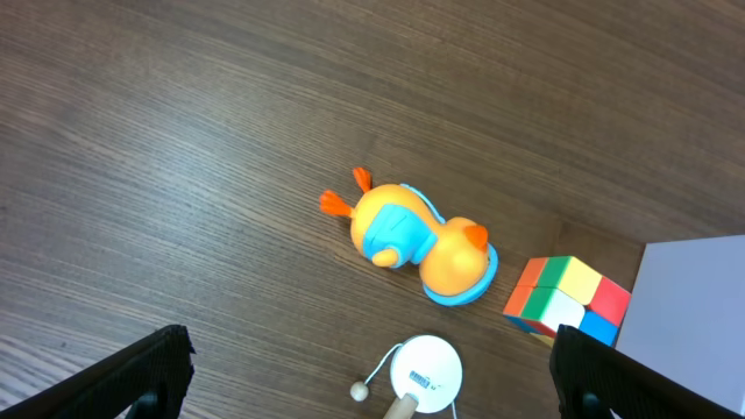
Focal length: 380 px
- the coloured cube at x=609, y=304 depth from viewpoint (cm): 24.1
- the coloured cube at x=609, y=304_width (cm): 2.3
